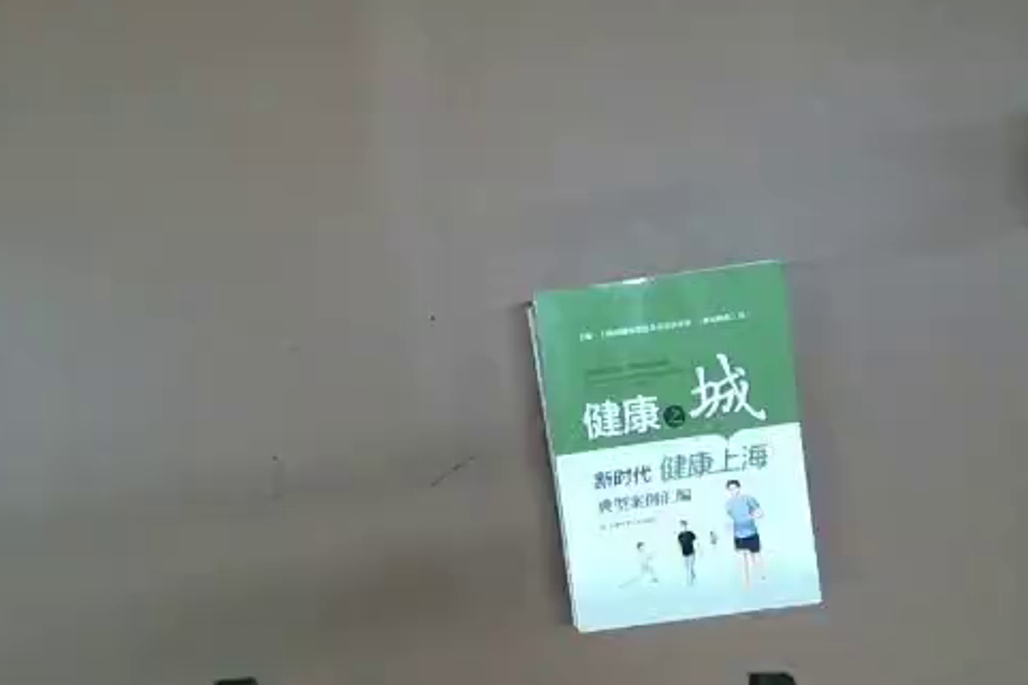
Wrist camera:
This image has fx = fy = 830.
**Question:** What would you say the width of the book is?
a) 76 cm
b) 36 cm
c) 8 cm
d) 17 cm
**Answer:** d

